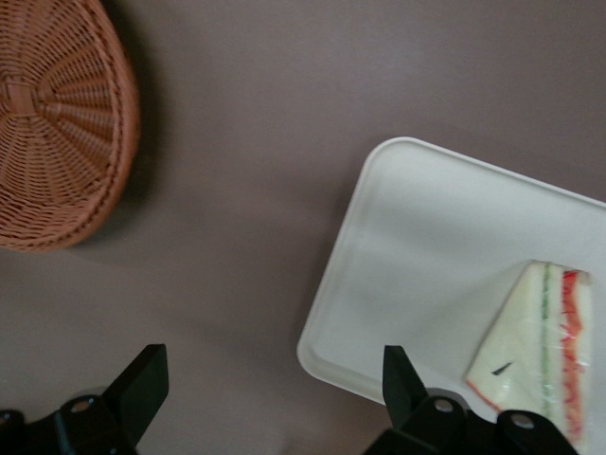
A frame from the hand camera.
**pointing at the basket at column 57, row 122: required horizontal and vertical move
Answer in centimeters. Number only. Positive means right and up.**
-23.6, +12.7

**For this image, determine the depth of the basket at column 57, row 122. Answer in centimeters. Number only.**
36.6

